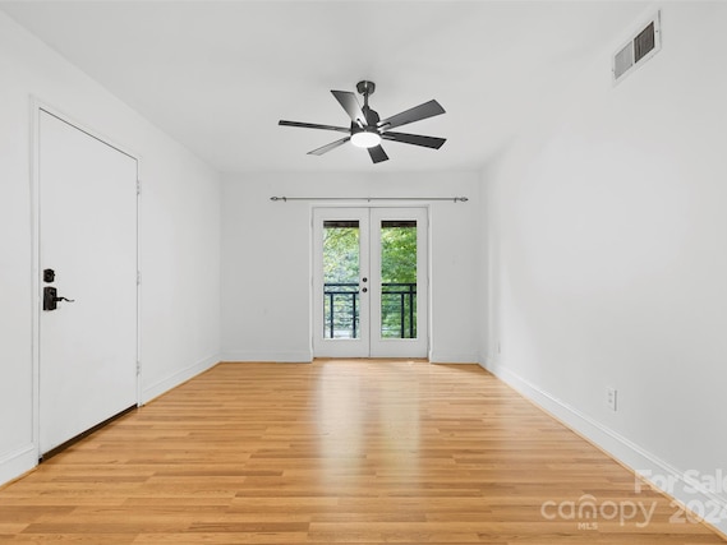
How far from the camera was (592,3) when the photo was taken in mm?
2042

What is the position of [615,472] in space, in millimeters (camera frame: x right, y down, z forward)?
(1376, 1098, 2183)

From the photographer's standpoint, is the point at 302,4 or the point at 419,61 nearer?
the point at 302,4

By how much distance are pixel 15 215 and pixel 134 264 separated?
3.93 feet

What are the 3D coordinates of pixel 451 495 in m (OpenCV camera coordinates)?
(0.43, 1.09, 1.94)

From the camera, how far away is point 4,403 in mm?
2042

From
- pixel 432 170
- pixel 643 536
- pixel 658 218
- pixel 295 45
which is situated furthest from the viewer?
pixel 432 170

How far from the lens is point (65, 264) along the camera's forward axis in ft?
8.20

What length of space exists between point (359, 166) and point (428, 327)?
7.51ft

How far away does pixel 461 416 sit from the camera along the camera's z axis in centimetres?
309

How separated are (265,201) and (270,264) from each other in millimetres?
846

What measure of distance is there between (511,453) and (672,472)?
786 mm

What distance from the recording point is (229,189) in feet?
17.1

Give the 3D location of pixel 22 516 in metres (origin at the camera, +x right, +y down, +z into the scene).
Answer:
(-1.55, 1.11, 1.77)

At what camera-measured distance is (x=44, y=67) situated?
2345mm

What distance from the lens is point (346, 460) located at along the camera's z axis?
2325 millimetres

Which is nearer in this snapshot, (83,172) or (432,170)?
(83,172)

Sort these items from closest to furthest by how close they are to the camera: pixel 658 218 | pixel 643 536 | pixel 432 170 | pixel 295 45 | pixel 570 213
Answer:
pixel 643 536 → pixel 658 218 → pixel 295 45 → pixel 570 213 → pixel 432 170

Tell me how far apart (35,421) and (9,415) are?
192 mm

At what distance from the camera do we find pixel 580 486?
2038 millimetres

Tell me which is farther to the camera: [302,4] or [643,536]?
[302,4]

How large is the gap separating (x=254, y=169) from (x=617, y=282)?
13.7 ft

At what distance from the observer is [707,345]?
1.74 meters
